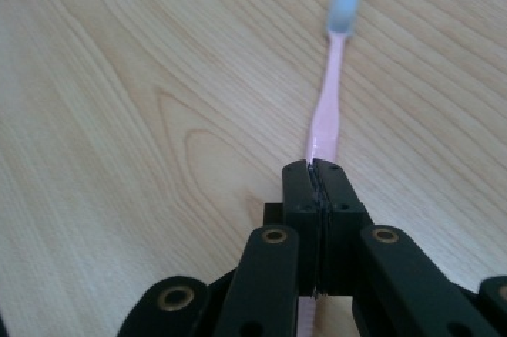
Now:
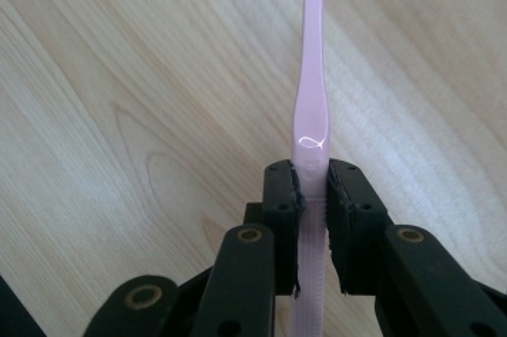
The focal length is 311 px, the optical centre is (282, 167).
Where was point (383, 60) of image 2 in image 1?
[429, 33]
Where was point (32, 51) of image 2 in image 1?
[87, 52]
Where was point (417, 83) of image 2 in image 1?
[469, 48]
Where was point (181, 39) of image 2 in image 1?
[229, 32]
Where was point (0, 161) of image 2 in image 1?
[29, 149]
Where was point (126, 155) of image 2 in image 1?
[163, 134]
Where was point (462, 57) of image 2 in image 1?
out of view
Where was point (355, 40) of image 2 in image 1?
[397, 20]
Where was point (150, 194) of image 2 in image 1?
[186, 172]
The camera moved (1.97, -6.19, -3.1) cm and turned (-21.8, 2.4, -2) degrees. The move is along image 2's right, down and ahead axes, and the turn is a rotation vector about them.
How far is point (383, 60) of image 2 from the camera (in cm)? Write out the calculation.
Match in image 1: (429, 33)
Lens distortion: small
Corrected for the turn = (429, 33) rotated by (21.8, -2.4, 2) degrees = (461, -132)
Disparity in y = -132 - 60 = -192 px
Pixels from centre = -132 - 167 = -299 px
Depth = (focal length * move down - pixels from centre * move ahead) / disparity = (311 * (-6.19) - (-299) * (-3.1)) / (-192) = (-1925.09 - 926.9) / (-192) = -2851.99 / (-192) = 14.9 cm
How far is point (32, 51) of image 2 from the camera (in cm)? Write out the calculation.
Match in image 1: (87, 52)
Lens distortion: small
Corrected for the turn = (87, 52) rotated by (21.8, -2.4, 2) degrees = (18, -132)
Disparity in y = -132 - 51 = -183 px
Pixels from centre = -132 - 167 = -299 px
Depth = (focal length * move down - pixels from centre * move ahead) / disparity = (311 * (-6.19) - (-299) * (-3.1)) / (-183) = (-1925.09 - 926.9) / (-183) = -2851.99 / (-183) = 15.6 cm
